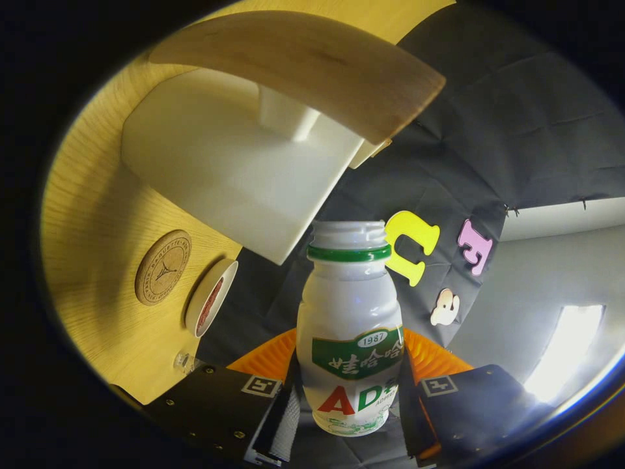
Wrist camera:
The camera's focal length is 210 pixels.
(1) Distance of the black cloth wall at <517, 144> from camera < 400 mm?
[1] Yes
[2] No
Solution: [2]
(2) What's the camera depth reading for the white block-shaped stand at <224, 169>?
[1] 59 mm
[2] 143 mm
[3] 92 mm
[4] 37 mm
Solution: [1]
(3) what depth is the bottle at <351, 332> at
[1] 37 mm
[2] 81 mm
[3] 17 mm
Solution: [2]
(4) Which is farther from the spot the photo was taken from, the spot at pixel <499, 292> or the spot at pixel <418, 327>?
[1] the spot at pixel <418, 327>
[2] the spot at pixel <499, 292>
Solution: [2]
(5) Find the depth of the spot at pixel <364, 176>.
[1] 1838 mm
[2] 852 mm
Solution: [2]
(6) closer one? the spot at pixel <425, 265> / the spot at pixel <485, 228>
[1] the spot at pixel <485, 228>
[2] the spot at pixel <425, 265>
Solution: [2]
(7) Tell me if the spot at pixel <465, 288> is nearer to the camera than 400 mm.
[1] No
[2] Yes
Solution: [1]
